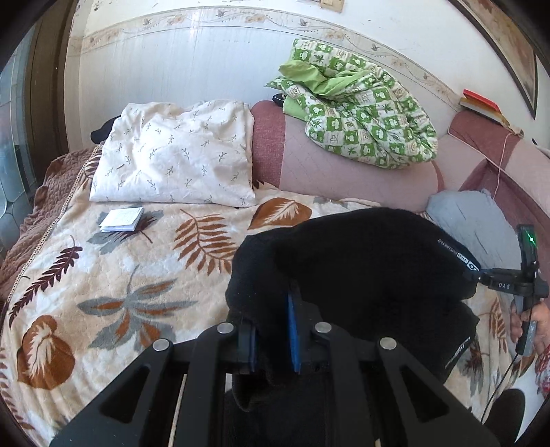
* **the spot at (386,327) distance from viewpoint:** 166 mm
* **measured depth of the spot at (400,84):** 385 mm
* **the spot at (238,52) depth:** 537 mm
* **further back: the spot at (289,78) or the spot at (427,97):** The spot at (427,97)
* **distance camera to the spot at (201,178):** 409 mm
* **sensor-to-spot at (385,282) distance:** 180 mm
